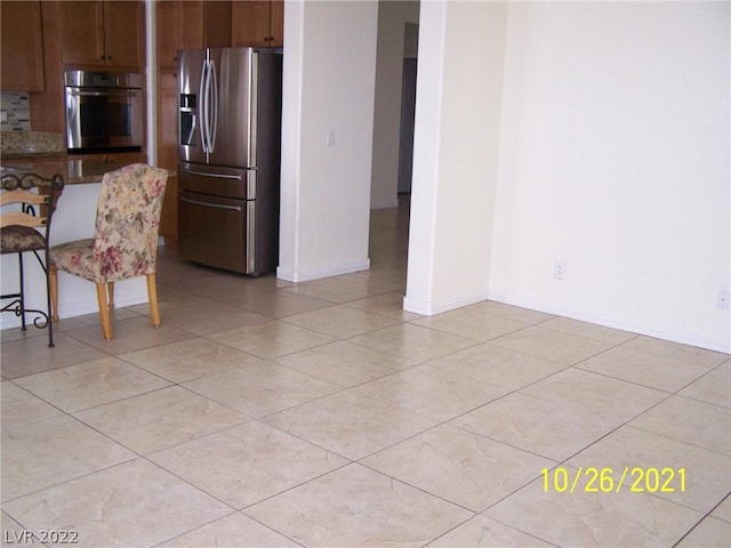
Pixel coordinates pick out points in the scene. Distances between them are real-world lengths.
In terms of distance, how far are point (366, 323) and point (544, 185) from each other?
148cm

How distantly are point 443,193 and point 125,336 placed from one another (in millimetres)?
2090

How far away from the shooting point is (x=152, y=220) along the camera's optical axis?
14.1 feet

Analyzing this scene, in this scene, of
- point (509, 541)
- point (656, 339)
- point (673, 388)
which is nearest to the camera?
point (509, 541)

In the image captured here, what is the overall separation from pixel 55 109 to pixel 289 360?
3563mm

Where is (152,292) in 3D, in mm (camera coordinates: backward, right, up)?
(-4430, -1216, -108)

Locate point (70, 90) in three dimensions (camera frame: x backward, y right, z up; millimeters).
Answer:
(-6250, -2378, 1477)

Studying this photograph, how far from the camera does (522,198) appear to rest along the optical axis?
5.15m

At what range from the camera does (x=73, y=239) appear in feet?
15.1

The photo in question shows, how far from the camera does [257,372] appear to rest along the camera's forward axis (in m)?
3.81

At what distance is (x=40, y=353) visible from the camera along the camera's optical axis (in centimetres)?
397

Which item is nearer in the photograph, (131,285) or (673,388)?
(673,388)

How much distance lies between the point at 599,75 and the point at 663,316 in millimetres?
1497

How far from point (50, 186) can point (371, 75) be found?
8.97 ft

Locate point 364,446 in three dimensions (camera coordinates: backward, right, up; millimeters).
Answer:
(-3039, -2, -678)

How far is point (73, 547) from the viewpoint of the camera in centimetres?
229

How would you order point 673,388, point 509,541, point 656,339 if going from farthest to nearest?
1. point 656,339
2. point 673,388
3. point 509,541

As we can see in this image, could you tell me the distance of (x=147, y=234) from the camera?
430 centimetres

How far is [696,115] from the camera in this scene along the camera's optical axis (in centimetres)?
434

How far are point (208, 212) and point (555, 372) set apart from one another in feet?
10.0

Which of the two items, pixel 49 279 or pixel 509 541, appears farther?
pixel 49 279

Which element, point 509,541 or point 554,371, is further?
point 554,371

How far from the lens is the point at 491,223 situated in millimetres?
5316
